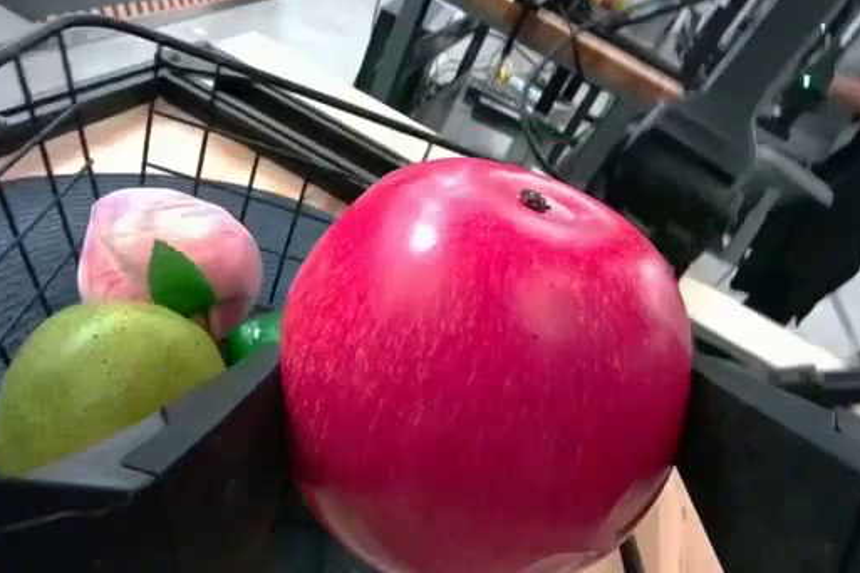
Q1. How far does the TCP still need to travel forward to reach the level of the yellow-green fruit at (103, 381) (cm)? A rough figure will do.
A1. 6 cm

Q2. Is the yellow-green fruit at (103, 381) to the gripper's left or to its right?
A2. Left

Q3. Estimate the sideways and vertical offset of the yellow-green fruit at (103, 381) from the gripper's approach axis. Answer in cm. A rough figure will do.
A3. 12 cm to the left / 4 cm down

